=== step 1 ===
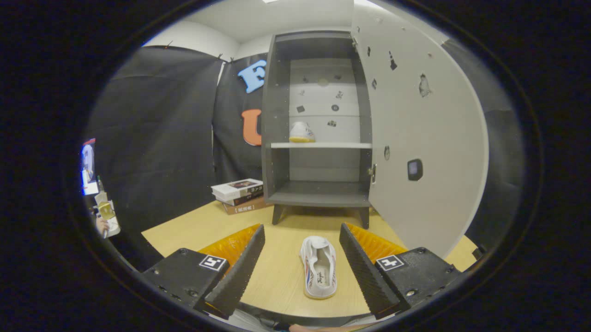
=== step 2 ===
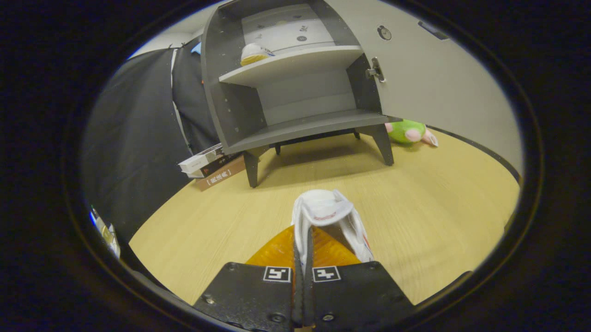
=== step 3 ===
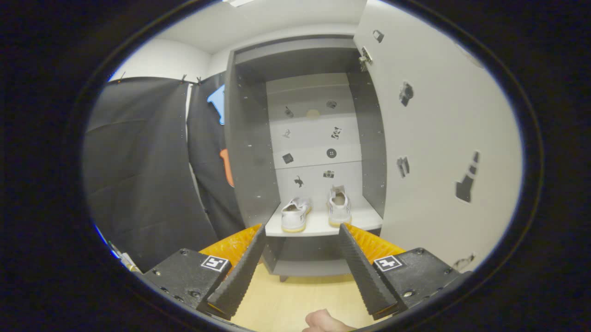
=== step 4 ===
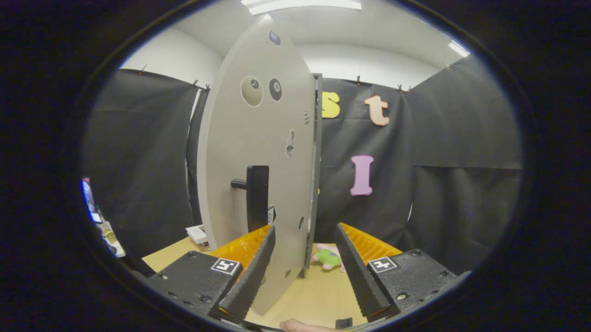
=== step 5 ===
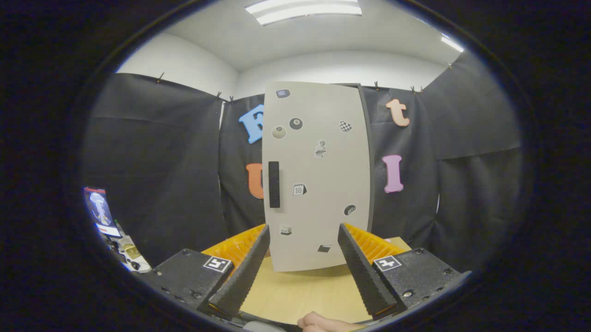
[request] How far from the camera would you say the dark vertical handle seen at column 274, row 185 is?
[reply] Depth: 41.2 cm.
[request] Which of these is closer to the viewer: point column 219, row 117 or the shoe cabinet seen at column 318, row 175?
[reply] the shoe cabinet seen at column 318, row 175
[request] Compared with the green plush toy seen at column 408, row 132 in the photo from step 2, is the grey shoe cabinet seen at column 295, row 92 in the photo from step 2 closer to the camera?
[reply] No
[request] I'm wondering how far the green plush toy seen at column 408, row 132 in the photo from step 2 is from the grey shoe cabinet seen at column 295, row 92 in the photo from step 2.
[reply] approx 40.5 cm
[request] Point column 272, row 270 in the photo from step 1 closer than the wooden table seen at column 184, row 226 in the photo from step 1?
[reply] Yes
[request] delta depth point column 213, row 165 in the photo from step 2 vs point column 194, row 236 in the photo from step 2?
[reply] Point column 213, row 165 in the photo from step 2 is farther by 23.5 cm.
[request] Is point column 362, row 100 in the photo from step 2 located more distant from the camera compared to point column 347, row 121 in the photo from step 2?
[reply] Yes
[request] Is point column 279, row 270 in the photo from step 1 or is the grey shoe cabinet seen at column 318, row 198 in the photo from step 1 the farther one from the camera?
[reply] That's the grey shoe cabinet seen at column 318, row 198 in the photo from step 1.
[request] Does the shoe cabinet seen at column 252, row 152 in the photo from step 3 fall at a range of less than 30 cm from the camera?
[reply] No
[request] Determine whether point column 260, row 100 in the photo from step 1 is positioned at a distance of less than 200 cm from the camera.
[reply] Yes
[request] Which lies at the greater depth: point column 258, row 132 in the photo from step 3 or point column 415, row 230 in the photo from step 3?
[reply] Farther: point column 258, row 132 in the photo from step 3
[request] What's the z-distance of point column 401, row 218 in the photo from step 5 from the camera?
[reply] 93.2 cm, roughly.
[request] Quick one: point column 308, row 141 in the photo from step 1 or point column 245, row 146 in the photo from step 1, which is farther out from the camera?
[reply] point column 245, row 146 in the photo from step 1
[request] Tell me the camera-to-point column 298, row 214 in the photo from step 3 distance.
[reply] Estimated at 35.4 cm.
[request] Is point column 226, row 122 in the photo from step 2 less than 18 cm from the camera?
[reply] No
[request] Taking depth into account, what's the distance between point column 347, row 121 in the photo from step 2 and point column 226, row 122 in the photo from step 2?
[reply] approx 25.5 cm
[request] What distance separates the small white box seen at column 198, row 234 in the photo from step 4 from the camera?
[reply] It's 58.7 cm away.
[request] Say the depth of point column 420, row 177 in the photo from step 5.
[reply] It's about 87.0 cm away.
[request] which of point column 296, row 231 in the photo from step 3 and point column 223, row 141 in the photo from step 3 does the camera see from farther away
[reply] Point column 223, row 141 in the photo from step 3 is farther.
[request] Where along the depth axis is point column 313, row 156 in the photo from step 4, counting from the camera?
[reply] Close to 47.4 cm.
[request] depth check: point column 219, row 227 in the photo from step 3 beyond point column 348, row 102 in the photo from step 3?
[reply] Yes
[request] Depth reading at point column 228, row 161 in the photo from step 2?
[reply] Around 49.8 cm.
